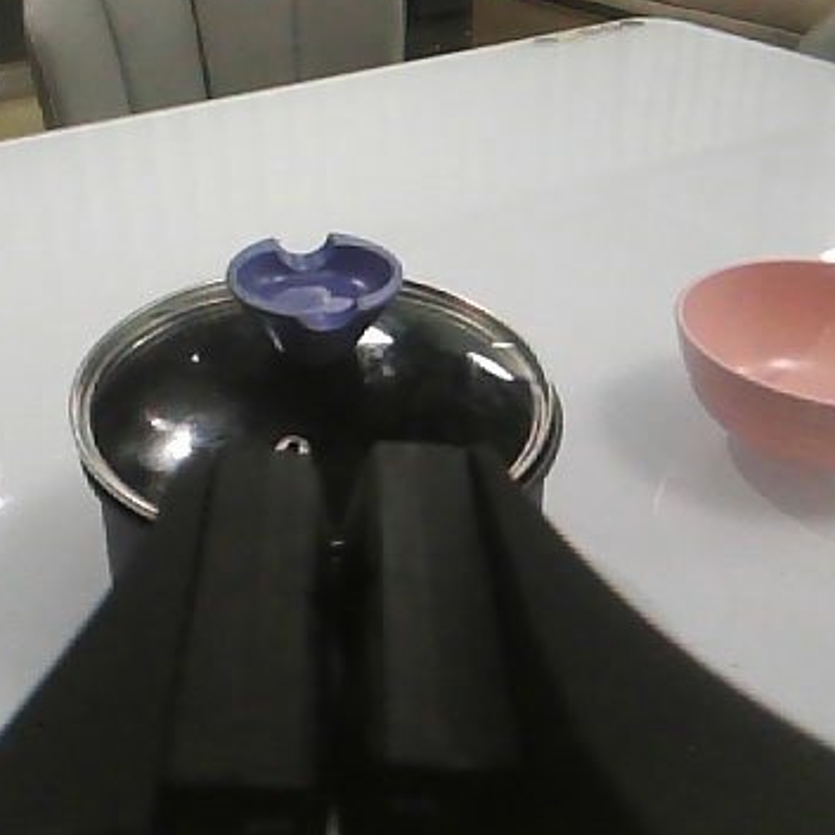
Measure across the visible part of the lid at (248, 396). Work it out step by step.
Actual size ≈ 17.2 cm
Opposite edges: (71, 405), (548, 381)
Apparent size = √((548 - 71)² + (405 - 381)²) = 478 px
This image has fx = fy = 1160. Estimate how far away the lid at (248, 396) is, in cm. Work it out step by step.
Distance = focal length · actual size / apparent size = 1160 · 17.2 / 478 = 41.7 cm
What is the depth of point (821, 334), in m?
0.58
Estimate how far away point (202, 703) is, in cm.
7.7
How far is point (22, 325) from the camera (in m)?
0.65
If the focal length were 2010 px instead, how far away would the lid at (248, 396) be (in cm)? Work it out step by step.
Distance = focal length · actual size / apparent size = 2010 · 17.2 / 478 = 72.3 cm
